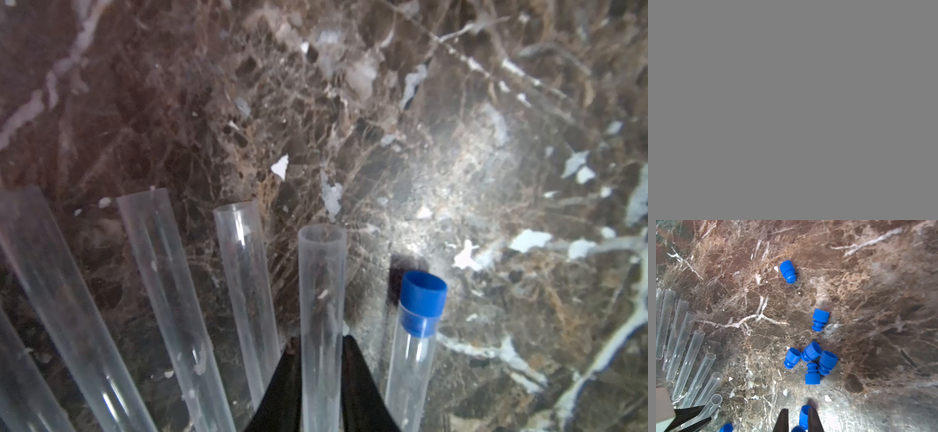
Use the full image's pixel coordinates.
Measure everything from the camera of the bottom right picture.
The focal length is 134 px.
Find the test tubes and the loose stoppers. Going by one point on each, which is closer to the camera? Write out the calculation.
Test tubes: pixel (690, 360), depth ≈ 25.4 cm
Loose stoppers: pixel (811, 351), depth ≈ 13.3 cm
Comparison: 13.3 < 25.4
Closer to the camera: loose stoppers
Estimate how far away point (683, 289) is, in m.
0.273
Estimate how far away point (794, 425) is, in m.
0.156
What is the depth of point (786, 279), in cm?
15.2
